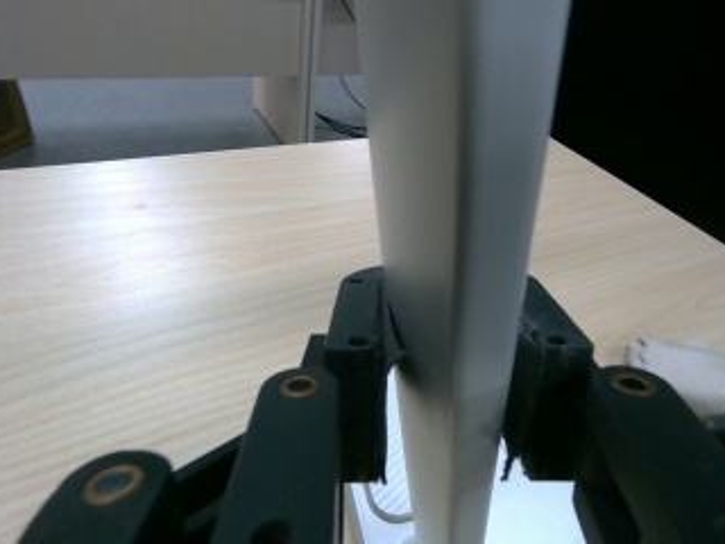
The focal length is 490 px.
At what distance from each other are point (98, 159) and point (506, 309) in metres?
1.95

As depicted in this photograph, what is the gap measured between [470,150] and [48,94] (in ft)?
8.28

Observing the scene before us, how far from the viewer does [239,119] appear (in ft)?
7.03

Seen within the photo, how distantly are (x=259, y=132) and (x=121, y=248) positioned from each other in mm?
1808

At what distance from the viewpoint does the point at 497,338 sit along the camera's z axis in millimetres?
66

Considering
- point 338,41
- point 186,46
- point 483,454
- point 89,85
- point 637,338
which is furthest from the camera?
point 89,85

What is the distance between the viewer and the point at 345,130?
210.8cm

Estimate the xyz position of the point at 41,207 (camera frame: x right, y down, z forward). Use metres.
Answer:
(-0.243, -0.049, 0.387)

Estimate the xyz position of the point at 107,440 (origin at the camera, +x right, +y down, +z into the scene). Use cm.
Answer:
(-12.3, 8.2, 24.4)

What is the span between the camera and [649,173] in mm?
1161

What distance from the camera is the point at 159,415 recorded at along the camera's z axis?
25.8 cm

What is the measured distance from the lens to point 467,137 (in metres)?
0.05

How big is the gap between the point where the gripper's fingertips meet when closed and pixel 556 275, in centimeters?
31.8

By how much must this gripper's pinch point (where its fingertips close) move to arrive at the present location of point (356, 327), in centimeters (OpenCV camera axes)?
(-1.9, 0.3, -3.0)

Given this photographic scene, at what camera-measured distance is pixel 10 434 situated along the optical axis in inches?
9.53

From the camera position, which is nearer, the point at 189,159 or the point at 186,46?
the point at 189,159

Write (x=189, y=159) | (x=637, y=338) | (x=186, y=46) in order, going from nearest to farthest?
(x=637, y=338), (x=189, y=159), (x=186, y=46)

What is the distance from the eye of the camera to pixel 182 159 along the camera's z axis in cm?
47.2

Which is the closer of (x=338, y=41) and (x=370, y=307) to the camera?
(x=370, y=307)

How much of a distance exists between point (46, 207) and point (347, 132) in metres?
1.80

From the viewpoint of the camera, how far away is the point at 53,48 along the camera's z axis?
4.460 ft

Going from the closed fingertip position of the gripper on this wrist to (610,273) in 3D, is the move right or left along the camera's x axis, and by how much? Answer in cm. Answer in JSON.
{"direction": "right", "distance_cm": 19.6}

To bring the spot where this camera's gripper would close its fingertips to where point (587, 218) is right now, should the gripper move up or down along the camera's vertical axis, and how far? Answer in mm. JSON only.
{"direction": "up", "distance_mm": 60}

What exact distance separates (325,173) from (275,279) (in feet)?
0.56

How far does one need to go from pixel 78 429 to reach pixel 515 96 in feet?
0.88

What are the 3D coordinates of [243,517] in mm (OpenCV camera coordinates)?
(-12, 24, 49)

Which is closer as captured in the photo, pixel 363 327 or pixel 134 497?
pixel 134 497
